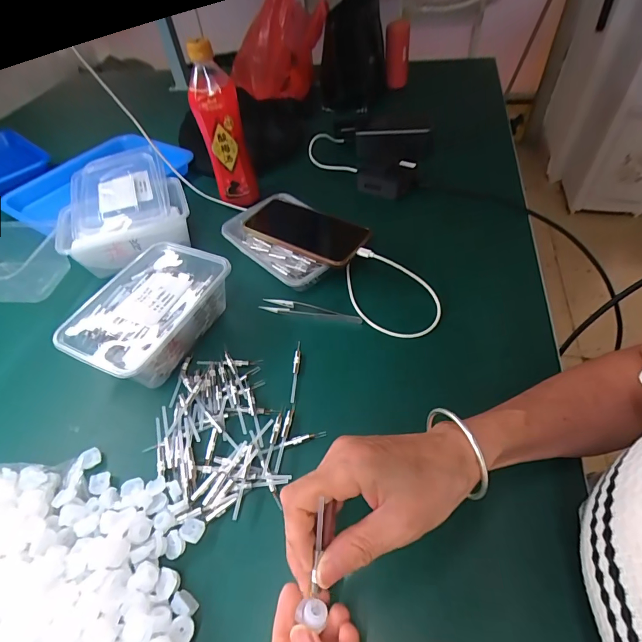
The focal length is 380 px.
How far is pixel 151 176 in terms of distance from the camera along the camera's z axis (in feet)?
1.855

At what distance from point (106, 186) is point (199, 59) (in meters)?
0.224

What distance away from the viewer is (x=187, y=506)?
0.323 m

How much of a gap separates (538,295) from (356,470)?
0.354m

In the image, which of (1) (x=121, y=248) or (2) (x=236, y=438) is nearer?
(2) (x=236, y=438)

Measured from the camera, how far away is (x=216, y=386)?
0.396m

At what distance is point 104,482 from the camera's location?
0.344m

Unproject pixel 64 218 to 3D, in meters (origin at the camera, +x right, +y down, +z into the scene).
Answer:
(-0.352, -0.141, 0.524)

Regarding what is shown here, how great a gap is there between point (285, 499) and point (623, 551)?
0.180m

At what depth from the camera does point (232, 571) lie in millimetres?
296

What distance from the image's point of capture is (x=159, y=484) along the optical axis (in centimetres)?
33.4

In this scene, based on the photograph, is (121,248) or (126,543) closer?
(126,543)

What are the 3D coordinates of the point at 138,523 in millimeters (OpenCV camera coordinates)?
(-147, 163, 308)

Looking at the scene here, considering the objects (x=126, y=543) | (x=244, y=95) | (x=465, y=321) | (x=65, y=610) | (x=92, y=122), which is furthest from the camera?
(x=92, y=122)

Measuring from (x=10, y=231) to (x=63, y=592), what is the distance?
1.660 feet

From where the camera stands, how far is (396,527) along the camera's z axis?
0.216 metres

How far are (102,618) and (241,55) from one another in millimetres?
904

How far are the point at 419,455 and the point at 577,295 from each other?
1.525m

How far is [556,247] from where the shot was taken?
163.3cm

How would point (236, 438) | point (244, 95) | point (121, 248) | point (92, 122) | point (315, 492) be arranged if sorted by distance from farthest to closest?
point (92, 122), point (244, 95), point (121, 248), point (236, 438), point (315, 492)

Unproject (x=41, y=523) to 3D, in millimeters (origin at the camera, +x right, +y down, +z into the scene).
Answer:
(-226, 164, 308)

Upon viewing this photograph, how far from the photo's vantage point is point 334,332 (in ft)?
1.434
